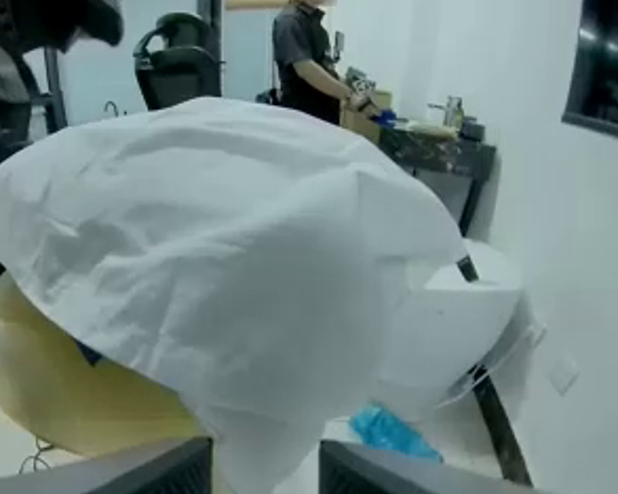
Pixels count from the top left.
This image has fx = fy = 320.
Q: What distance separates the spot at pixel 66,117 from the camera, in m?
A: The camera is 2.662 m from the spot at pixel 66,117.
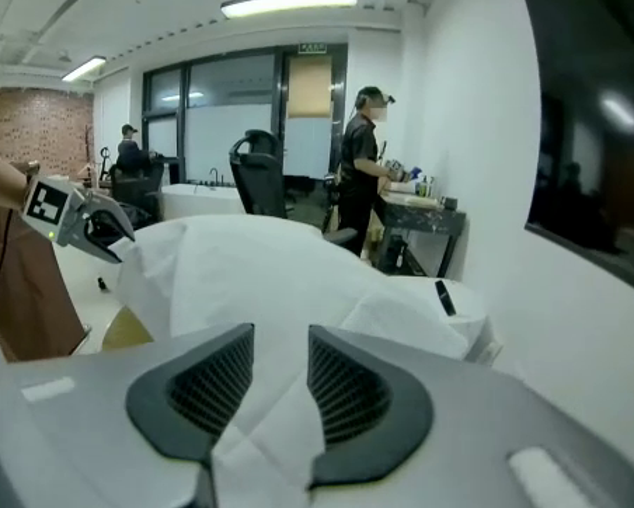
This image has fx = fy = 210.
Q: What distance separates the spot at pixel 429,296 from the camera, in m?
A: The camera is 1.000 m from the spot at pixel 429,296.
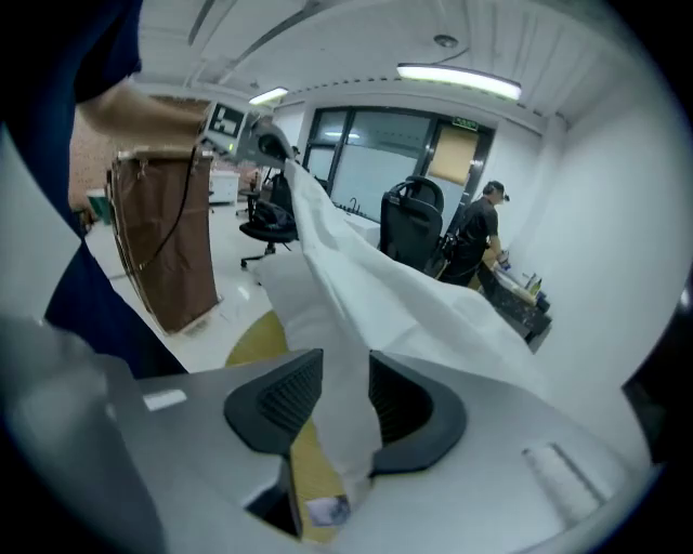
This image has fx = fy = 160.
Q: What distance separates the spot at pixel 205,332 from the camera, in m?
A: The camera is 0.849 m from the spot at pixel 205,332.
